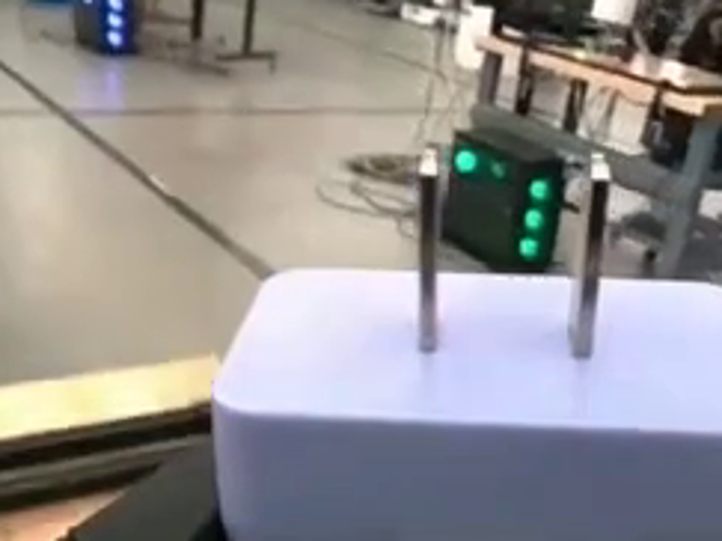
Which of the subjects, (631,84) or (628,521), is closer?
(628,521)

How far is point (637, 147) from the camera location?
12.417 ft

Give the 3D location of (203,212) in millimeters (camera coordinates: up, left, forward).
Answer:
(232, 629, 3922)

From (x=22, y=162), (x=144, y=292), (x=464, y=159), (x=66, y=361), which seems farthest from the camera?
(x=22, y=162)

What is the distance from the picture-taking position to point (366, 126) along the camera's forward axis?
5.46 m

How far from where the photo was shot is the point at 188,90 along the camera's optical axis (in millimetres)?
5651

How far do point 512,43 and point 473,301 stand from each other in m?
4.04

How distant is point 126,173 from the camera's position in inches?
168.19

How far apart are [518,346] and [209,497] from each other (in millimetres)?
29

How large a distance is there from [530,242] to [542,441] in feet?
12.20

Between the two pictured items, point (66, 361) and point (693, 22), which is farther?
point (693, 22)

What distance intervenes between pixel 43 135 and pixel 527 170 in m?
2.36

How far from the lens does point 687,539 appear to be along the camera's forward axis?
0.07 metres

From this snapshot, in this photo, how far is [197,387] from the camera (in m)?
0.91

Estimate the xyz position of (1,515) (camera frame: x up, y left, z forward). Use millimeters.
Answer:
(-180, 263, 713)

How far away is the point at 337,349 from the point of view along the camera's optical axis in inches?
3.20

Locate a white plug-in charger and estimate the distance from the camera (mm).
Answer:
(485, 539), 75 mm

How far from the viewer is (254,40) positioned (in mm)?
6727
